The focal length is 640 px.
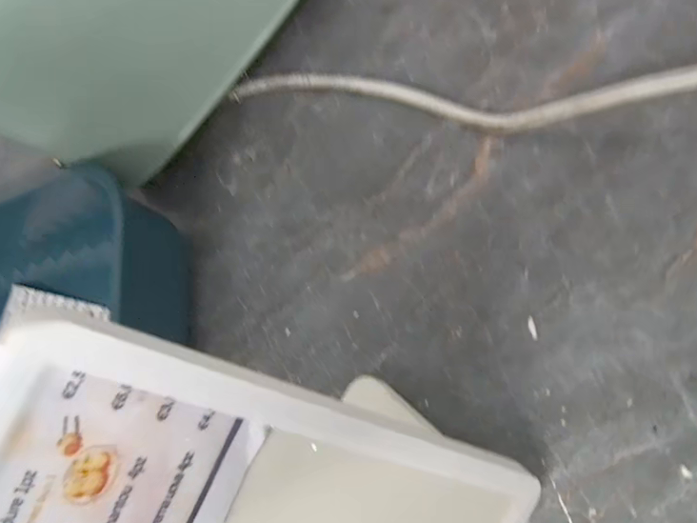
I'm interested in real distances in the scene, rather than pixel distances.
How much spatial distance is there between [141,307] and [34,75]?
0.14m

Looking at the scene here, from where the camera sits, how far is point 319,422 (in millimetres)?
190

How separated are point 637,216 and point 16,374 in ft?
0.81

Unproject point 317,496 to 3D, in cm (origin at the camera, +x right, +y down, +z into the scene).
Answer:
(-0.9, 6.9, 20.1)

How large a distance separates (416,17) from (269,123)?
0.370 feet

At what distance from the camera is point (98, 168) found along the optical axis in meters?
0.38

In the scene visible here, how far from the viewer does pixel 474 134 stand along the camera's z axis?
0.33 m

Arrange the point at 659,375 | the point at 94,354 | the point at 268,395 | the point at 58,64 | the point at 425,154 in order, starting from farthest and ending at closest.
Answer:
the point at 58,64
the point at 425,154
the point at 659,375
the point at 268,395
the point at 94,354

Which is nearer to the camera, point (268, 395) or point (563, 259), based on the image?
point (268, 395)

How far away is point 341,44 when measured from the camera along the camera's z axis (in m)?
0.40

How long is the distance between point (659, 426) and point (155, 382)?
7.93 inches

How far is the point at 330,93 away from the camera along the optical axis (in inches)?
15.61

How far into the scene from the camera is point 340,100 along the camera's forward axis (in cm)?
39.1

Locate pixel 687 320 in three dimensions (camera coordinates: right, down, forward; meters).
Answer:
(0.140, 0.023, 0.258)

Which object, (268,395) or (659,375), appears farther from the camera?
(659,375)

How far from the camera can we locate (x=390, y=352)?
1.088 ft

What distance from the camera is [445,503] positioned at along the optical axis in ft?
0.77

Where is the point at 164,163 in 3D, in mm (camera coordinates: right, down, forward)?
(-124, -62, 441)

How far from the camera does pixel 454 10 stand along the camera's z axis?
35.9 cm

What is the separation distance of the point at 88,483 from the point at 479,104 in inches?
10.06

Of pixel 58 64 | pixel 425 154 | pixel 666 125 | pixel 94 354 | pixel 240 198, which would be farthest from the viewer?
pixel 240 198

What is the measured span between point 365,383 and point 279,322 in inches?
2.92

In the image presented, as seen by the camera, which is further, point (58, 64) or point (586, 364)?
point (58, 64)
